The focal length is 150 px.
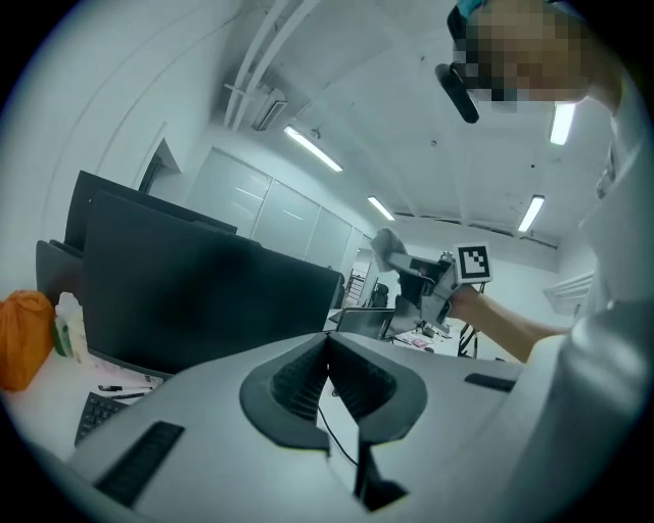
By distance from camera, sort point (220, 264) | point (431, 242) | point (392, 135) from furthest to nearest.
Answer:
point (431, 242), point (392, 135), point (220, 264)

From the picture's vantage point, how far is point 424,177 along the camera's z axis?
9.219 feet

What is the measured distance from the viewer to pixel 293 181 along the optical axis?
286.0cm

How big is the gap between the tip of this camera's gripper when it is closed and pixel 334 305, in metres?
1.617

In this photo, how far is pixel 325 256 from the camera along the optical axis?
12.200 ft

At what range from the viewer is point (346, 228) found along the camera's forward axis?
401.1 centimetres

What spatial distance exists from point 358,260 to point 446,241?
2.660 metres

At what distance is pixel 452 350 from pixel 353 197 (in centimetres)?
383.2

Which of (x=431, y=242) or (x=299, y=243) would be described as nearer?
(x=299, y=243)

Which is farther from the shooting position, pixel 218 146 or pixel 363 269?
pixel 363 269

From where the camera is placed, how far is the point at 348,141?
8.659ft

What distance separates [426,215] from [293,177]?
405.3cm

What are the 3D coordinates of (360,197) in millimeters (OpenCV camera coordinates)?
(972, -1752, 4105)

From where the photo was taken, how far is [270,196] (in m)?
2.641

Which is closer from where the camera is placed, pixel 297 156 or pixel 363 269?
pixel 297 156

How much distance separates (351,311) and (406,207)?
15.398 feet

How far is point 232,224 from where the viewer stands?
2341mm

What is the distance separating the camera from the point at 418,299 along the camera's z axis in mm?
278

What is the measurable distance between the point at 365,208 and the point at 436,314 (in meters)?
4.513

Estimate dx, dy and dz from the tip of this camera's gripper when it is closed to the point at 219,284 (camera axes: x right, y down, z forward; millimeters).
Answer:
(-194, -11, 128)

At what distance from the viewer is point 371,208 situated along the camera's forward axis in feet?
14.807

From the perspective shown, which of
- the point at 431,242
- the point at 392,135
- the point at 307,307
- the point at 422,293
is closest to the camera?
the point at 422,293

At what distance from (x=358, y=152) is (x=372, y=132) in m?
0.661

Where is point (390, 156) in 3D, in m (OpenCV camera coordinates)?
(1.325, -2.099, 2.662)

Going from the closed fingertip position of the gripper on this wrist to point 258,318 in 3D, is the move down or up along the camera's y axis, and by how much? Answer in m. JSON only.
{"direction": "down", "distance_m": 0.062}

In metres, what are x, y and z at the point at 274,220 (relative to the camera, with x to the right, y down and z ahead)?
(-0.959, -0.753, 2.782)

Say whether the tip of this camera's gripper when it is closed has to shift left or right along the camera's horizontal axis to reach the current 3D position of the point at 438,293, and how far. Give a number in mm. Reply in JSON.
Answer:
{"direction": "right", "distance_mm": 182}
